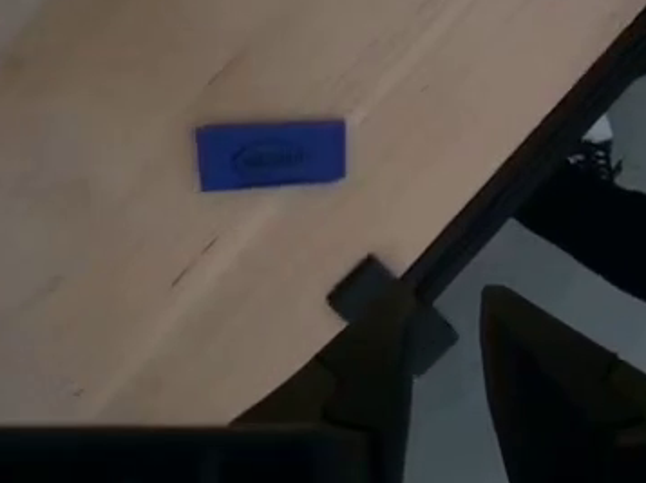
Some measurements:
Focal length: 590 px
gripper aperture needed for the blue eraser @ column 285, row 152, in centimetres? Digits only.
2.1
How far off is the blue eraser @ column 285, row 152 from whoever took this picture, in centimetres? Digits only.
19.6
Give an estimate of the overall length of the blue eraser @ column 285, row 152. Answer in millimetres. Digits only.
48
